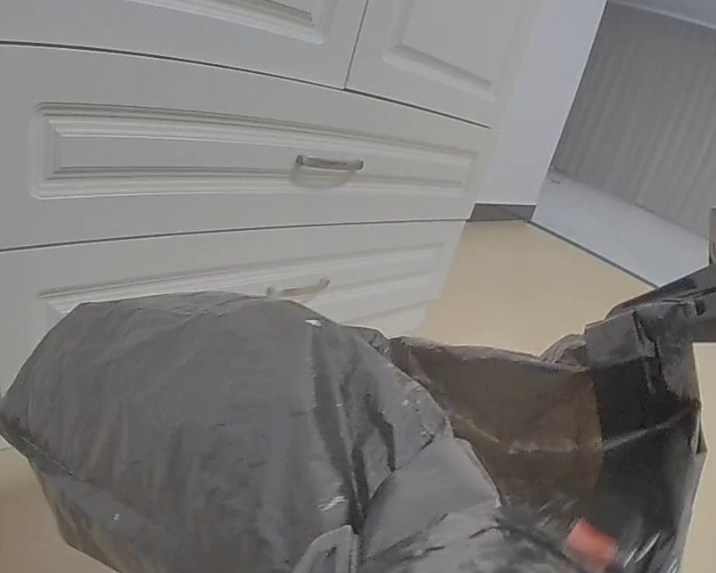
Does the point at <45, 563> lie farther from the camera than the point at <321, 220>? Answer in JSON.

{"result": false}

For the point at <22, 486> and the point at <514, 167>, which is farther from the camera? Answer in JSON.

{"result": "point at <514, 167>"}

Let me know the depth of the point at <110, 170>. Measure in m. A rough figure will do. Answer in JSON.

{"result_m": 0.40}

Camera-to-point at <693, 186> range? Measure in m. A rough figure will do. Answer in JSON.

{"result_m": 5.02}

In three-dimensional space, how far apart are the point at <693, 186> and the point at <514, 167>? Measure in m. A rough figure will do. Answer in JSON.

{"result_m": 4.64}

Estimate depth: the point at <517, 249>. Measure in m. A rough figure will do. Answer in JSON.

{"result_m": 1.86}

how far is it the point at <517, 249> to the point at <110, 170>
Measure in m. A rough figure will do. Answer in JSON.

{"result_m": 1.71}

